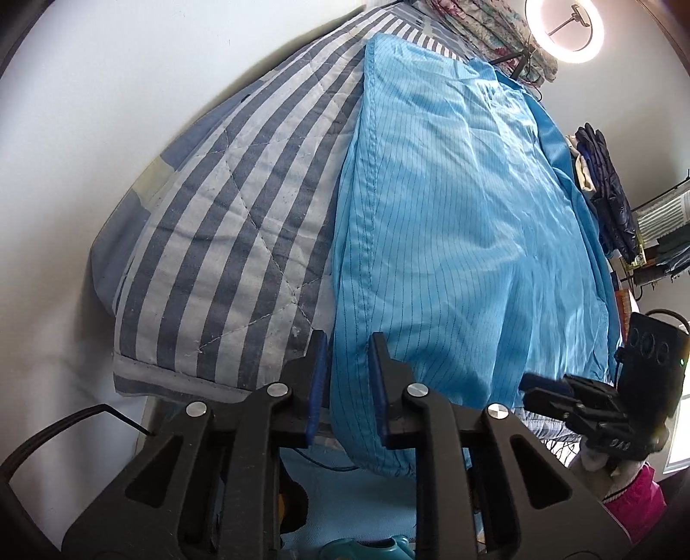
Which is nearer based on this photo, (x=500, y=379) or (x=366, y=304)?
(x=366, y=304)

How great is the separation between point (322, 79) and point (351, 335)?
233mm

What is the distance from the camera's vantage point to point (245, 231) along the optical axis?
140 mm

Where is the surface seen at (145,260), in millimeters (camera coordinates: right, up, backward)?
(-103, 7, -109)

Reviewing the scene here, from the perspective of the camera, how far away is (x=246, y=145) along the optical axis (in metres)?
0.154

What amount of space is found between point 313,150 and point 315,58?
0.469 ft

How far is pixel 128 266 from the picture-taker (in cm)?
10.6

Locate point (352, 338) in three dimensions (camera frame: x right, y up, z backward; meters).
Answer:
(0.003, -0.032, -0.128)

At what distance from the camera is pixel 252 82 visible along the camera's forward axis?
0.195 m

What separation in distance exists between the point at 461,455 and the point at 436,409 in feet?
0.062

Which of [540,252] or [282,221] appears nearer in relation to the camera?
[282,221]

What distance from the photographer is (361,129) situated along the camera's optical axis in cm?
19.4

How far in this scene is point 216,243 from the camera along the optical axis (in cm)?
13.0

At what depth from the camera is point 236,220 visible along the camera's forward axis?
139 millimetres

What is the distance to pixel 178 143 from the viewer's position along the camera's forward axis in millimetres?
144

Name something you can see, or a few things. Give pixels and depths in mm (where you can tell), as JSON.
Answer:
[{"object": "lit ring light", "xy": [563, 26]}, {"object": "striped quilt", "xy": [224, 224], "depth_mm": 135}, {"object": "blue garment", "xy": [453, 224], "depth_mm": 202}]

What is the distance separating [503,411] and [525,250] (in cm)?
25.6

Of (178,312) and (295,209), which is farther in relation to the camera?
(295,209)
